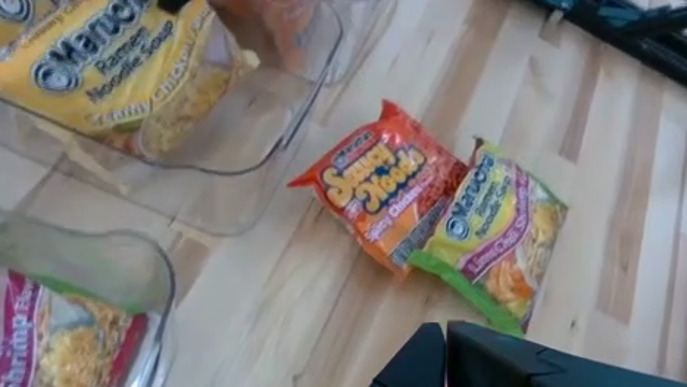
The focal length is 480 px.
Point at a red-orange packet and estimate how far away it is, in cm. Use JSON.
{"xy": [386, 178], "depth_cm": 37.9}
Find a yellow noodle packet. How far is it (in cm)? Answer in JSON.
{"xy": [490, 243], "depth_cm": 37.5}
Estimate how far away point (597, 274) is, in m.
0.46
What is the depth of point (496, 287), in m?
0.37
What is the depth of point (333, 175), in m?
0.36
